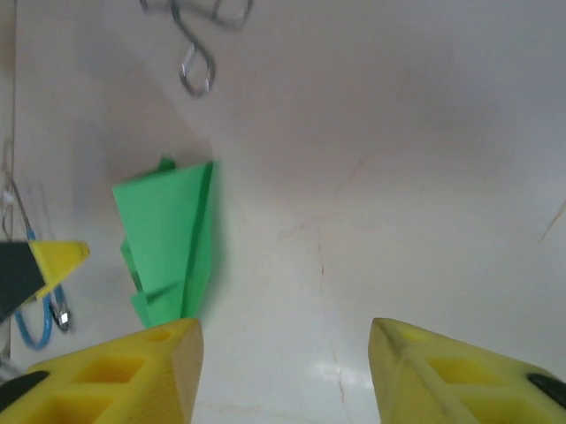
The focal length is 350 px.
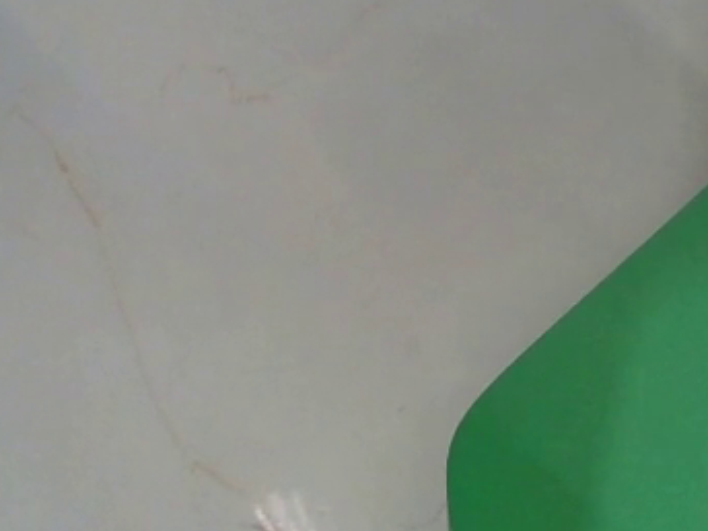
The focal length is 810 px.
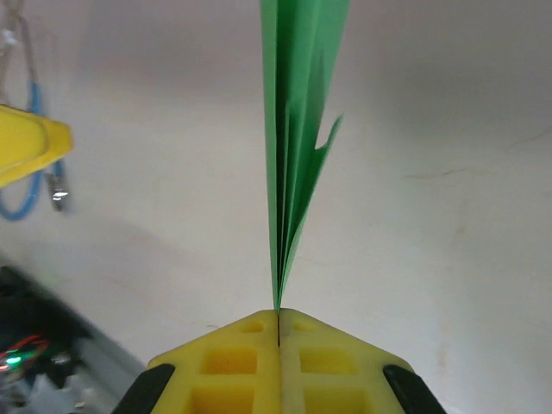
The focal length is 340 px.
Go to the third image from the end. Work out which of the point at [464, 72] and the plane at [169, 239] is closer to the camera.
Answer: the point at [464, 72]
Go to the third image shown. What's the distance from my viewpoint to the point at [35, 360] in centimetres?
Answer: roughly 38.1 cm
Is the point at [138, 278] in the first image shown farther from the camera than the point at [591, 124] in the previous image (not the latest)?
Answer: yes
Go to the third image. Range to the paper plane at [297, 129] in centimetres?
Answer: roughly 10.2 cm
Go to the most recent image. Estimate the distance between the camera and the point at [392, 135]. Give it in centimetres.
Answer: roughly 22.2 cm
